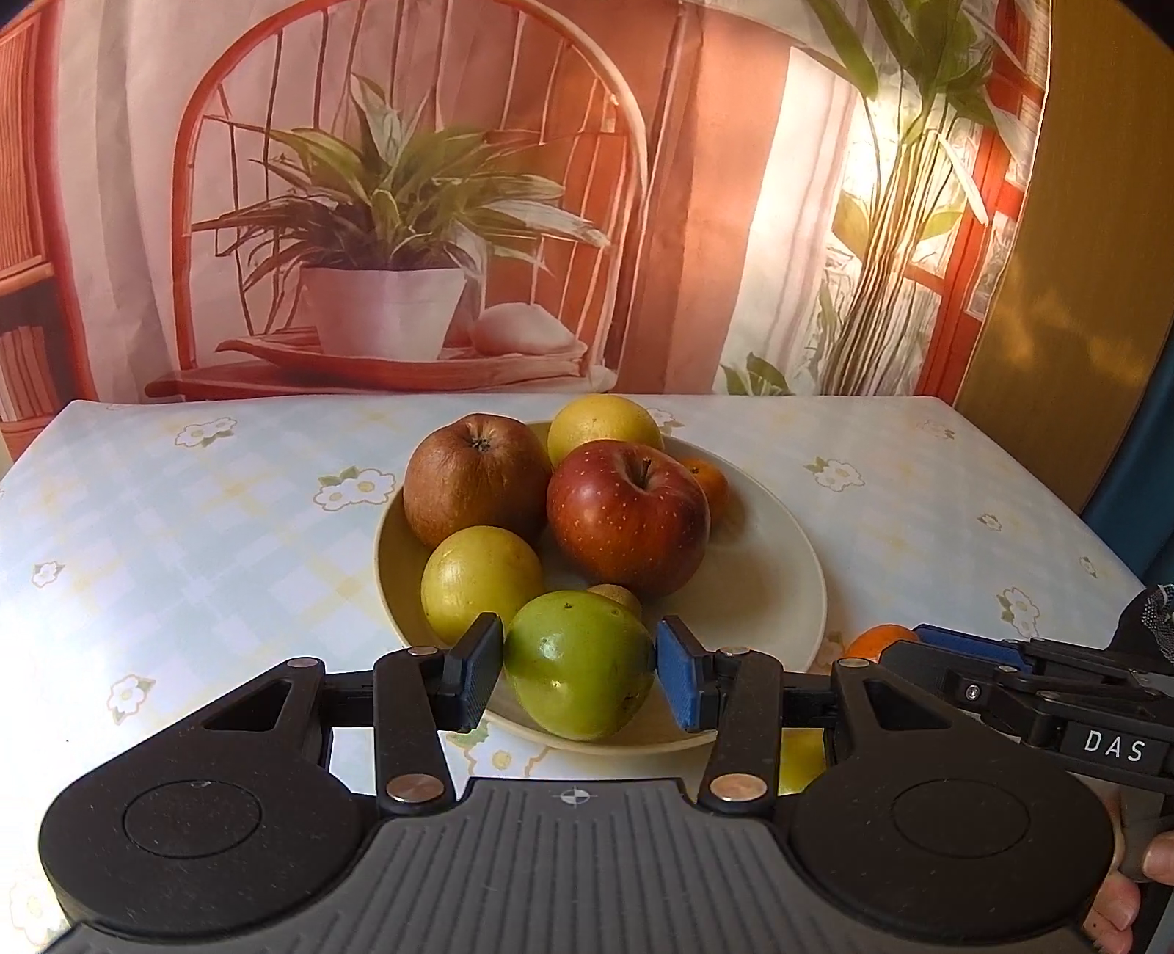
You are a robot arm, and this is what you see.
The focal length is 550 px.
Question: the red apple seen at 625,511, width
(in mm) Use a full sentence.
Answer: The span of the red apple seen at 625,511 from edge to edge is 64 millimetres.

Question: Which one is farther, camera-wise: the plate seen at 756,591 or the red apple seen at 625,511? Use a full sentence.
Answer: Looking at the plate seen at 756,591 and the red apple seen at 625,511, the one further back is the plate.

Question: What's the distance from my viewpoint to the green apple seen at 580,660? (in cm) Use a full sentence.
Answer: The depth of the green apple seen at 580,660 is 13.9 centimetres.

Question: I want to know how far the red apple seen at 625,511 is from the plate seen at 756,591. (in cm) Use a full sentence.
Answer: The red apple seen at 625,511 and the plate seen at 756,591 sit about 8.7 centimetres from each other.

